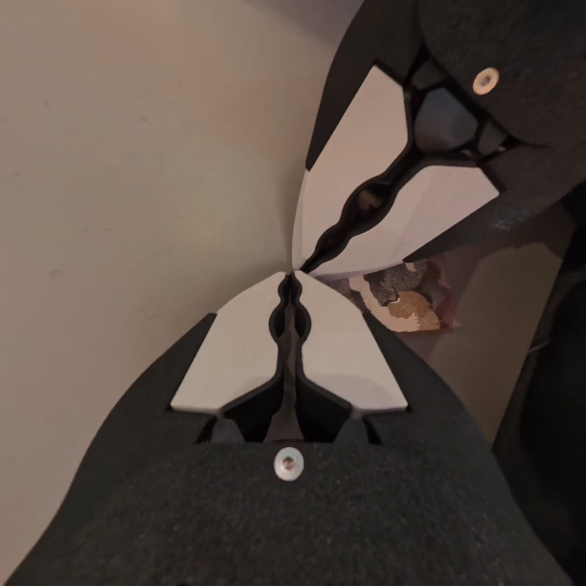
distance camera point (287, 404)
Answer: That's 14.3 centimeters.
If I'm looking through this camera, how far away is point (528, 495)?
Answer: Somewhere near 15.1 centimeters.
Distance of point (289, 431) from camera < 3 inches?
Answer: No
